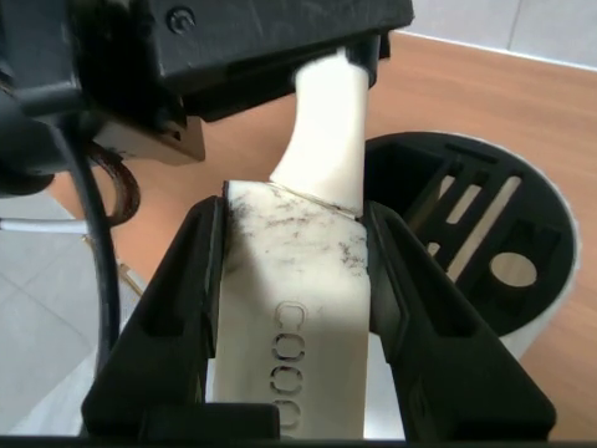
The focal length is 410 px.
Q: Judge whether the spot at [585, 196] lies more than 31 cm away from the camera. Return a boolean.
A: True
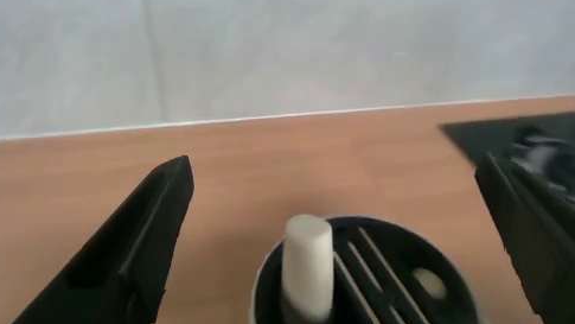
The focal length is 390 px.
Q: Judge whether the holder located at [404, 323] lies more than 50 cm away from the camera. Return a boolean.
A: False
